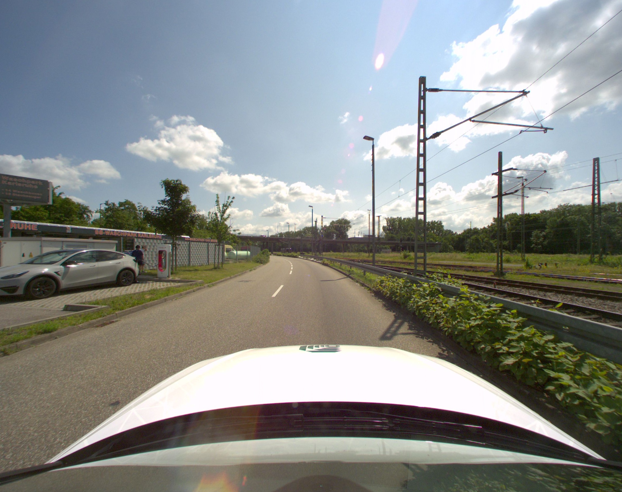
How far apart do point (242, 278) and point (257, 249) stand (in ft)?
94.9

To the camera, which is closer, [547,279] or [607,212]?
[547,279]

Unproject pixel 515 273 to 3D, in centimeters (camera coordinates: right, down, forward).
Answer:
(1459, 192, 1732)

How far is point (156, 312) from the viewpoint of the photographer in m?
6.71

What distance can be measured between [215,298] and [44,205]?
13.4m

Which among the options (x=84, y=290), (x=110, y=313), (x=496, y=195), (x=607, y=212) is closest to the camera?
(x=110, y=313)

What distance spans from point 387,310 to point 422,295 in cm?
103

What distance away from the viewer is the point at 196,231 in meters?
15.1

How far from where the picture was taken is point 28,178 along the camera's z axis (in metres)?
13.2

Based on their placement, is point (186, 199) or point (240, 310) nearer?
point (240, 310)

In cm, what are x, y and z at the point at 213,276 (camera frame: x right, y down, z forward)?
(-561, 173, 1442)

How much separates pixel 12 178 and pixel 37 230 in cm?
1593

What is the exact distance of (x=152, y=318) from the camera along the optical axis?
6.03m

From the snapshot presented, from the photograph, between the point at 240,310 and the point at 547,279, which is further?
the point at 547,279

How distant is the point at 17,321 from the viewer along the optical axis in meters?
5.63

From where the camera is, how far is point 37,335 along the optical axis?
15.2 ft

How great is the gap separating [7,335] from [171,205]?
1132 cm

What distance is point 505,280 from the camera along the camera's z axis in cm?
1393

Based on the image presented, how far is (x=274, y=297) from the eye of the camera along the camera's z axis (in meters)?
8.34

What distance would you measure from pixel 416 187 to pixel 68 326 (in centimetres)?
988

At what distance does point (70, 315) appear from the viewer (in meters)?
5.66

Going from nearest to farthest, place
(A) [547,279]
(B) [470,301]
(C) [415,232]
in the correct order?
1. (B) [470,301]
2. (C) [415,232]
3. (A) [547,279]

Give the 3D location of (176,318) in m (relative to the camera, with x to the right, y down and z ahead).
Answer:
(-3.25, 1.73, 6.04)
